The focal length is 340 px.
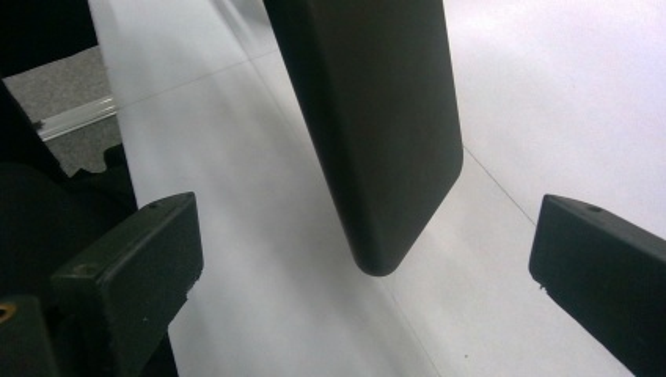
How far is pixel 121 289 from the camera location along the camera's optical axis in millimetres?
59

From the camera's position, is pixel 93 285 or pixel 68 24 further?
pixel 68 24

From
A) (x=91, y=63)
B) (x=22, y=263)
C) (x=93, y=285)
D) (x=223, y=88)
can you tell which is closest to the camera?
(x=93, y=285)

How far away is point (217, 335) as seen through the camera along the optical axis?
0.171m

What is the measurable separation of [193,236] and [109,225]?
20.2 cm

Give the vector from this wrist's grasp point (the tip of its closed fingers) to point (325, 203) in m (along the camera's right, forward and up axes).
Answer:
(-0.012, 0.094, 0.000)

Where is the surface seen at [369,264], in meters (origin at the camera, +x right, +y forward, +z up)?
(0.014, 0.121, -0.027)

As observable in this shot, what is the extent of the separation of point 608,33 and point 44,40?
1347 millimetres

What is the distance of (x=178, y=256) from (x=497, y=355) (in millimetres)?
153

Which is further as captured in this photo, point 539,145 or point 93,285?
point 539,145

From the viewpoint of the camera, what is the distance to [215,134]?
236 millimetres

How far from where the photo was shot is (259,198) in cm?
21.0

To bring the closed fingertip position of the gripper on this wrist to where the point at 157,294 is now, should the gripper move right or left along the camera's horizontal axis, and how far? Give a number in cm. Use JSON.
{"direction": "left", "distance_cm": 4.6}

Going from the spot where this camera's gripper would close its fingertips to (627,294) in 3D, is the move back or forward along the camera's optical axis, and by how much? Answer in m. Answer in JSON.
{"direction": "back", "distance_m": 0.046}

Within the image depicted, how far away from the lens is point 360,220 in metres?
0.113

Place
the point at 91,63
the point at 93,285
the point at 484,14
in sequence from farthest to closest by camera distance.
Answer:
the point at 91,63 > the point at 484,14 > the point at 93,285

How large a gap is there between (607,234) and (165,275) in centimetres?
9.4

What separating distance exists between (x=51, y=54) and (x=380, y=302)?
52.62 inches

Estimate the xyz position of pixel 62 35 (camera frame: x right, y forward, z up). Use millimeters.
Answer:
(-827, 1038, 473)

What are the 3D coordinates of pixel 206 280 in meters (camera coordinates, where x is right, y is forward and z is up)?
(-0.068, 0.186, -0.050)

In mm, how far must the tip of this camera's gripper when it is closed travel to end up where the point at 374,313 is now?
83

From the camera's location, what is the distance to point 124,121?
0.246m

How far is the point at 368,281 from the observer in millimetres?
181

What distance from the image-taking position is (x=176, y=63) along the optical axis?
27.5 centimetres

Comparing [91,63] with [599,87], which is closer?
[599,87]

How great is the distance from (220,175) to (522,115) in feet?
0.680

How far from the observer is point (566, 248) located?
0.264 feet
